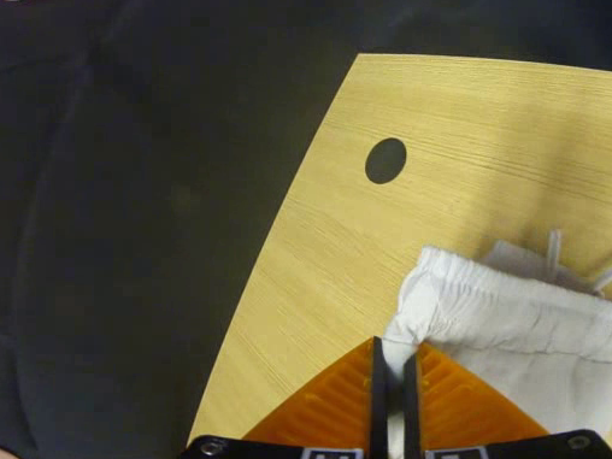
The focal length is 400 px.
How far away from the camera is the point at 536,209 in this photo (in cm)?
25.2

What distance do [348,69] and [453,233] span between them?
28.2 centimetres

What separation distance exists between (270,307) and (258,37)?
346mm

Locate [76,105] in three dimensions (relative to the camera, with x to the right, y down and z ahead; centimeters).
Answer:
(-20.8, -11.0, 27.9)

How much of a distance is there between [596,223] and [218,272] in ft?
1.355

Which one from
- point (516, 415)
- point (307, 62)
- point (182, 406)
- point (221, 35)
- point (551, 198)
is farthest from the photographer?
point (182, 406)

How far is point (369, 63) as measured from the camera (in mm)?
446

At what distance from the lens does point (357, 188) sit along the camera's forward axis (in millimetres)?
403

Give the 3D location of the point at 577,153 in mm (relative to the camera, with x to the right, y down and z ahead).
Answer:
(203, -60, 232)

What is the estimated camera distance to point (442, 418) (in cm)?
8.9

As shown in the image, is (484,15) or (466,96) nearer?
(466,96)

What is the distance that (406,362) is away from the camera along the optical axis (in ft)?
0.415

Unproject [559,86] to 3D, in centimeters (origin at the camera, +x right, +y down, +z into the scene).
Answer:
(21.0, -13.4, 25.0)

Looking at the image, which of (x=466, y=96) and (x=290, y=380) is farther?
(x=290, y=380)

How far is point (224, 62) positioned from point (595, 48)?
0.549 m

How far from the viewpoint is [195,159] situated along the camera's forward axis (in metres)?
0.386

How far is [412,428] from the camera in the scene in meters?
0.086

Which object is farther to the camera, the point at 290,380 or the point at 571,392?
the point at 290,380

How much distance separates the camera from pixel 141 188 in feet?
1.205

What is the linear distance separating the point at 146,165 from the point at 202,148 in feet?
0.209

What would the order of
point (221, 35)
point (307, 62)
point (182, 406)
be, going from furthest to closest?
point (182, 406) > point (307, 62) > point (221, 35)

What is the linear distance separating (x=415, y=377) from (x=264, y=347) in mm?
372

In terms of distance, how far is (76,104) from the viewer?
10.95 inches
